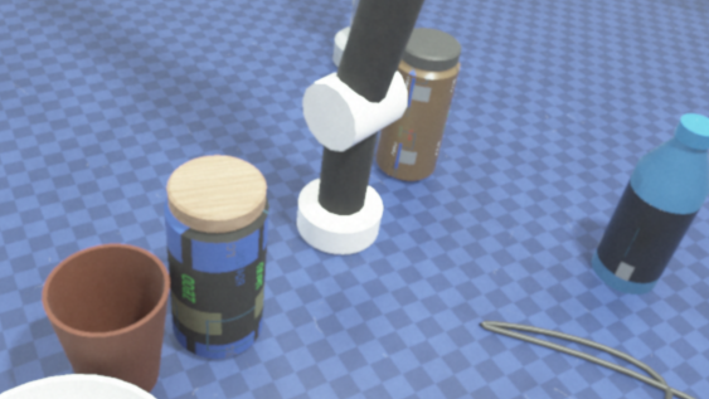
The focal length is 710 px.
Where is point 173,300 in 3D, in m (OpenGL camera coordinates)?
(-0.133, -0.074, -0.519)

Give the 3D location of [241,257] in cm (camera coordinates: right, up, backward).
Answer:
(-7.6, -3.9, -47.5)

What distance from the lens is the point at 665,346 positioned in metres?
0.610

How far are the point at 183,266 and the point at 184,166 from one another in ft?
0.221

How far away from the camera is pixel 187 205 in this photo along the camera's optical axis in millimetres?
451

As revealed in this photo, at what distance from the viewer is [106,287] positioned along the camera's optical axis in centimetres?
50.6

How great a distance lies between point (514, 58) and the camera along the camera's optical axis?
3.145 feet

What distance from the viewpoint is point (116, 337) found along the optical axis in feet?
1.435

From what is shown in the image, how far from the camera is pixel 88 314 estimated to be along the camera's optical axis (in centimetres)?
50.8

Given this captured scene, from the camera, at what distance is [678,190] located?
1.886 feet

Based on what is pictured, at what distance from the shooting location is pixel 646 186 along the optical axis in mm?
588

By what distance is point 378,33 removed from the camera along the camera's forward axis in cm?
50.1

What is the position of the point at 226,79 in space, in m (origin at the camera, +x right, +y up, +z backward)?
(-0.154, 0.143, -0.838)
